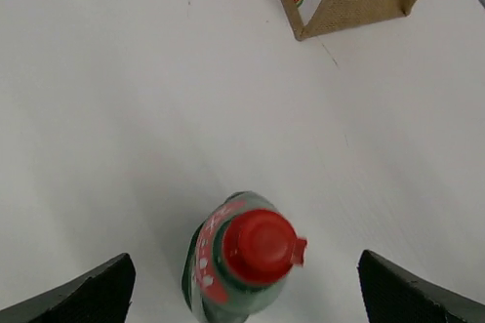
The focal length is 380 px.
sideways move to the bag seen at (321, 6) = 0.067 m to the right
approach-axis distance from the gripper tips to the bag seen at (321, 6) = 0.277 m
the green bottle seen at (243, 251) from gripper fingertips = 0.005 m
